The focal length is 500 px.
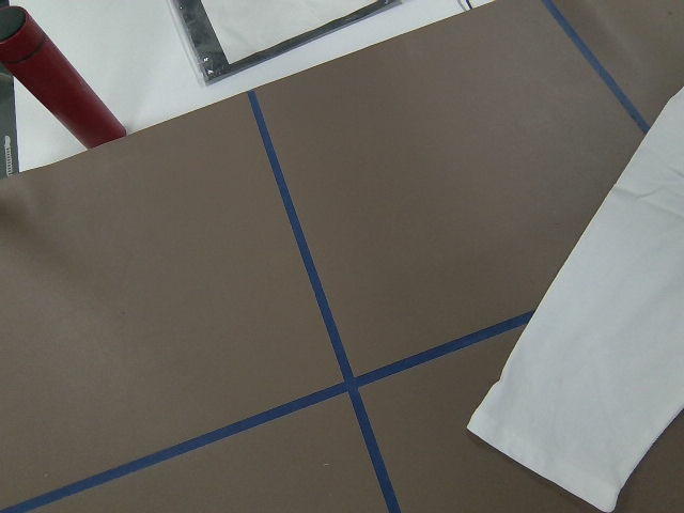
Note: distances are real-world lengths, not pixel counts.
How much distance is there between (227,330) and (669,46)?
612mm

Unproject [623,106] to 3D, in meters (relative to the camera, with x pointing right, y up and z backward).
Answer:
(0.320, 0.175, -0.565)

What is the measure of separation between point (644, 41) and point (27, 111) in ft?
2.988

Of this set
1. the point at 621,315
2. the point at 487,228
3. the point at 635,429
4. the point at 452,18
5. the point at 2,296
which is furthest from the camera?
the point at 452,18

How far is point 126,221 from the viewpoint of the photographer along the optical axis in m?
0.591

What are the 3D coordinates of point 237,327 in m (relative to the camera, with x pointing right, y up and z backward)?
(-0.110, -0.071, -0.520)

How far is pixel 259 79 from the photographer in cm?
79.2

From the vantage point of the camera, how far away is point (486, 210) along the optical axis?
536 mm

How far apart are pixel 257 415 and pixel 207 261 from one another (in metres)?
0.180

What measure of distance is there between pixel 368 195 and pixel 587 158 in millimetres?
243

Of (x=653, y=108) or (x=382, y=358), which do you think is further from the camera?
(x=653, y=108)

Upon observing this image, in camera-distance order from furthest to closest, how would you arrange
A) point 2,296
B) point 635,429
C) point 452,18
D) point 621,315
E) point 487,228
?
1. point 452,18
2. point 2,296
3. point 487,228
4. point 621,315
5. point 635,429

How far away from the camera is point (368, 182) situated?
1.870 feet

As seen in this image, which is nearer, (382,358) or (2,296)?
(382,358)

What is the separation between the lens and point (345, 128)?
0.603 meters

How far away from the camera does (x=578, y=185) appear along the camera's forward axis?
53.4 cm

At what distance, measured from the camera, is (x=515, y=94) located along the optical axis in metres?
0.590

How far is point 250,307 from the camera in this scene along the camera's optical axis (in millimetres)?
527

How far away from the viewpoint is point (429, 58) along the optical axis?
630 millimetres

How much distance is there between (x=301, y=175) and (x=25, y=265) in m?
0.343

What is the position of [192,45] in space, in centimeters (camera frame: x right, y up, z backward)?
(-25.3, 36.1, -83.8)

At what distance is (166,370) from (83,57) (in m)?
0.646
